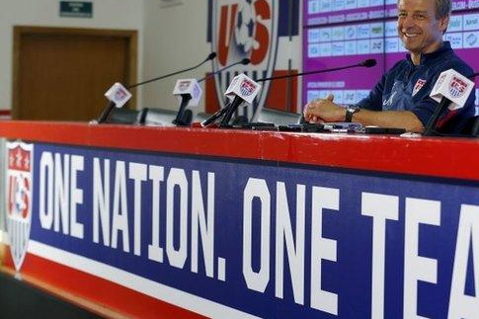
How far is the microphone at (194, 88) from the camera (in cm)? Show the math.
Edges: (244, 58), (179, 125)
Physical size parallel to the image plane ≈ 32.3 cm
Apparent size = √((244 - 179)² + (125 - 58)²) = 93 px
Focal length ≈ 2180 px
Distance from the camera = focal length × physical size / apparent size = 2180 × 32.3 / 93 = 757.1 cm
